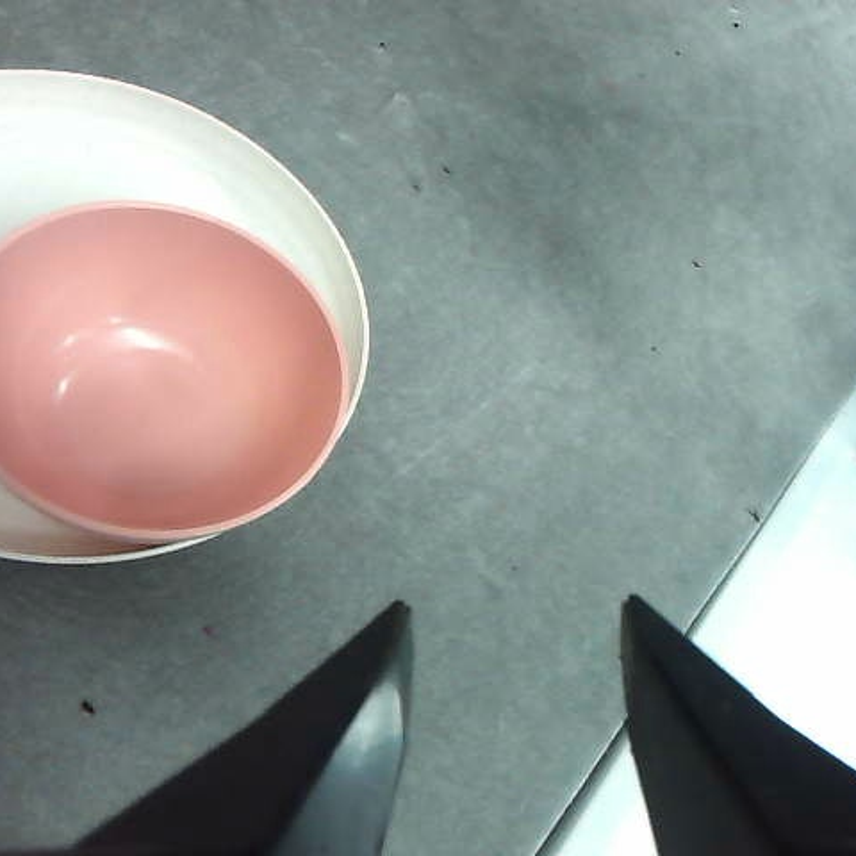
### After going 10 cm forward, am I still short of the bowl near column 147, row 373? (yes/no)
yes

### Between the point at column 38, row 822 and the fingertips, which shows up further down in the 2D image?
In the 2D image, the point at column 38, row 822 appears further down.

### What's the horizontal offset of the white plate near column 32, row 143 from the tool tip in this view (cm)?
Close to 17.2 cm to the left.

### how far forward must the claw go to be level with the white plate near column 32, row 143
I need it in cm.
Still 19.7 cm.

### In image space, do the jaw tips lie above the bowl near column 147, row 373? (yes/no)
No.

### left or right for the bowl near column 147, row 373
The bowl near column 147, row 373? left.

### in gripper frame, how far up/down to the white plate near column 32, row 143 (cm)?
It's 6.5 cm up.

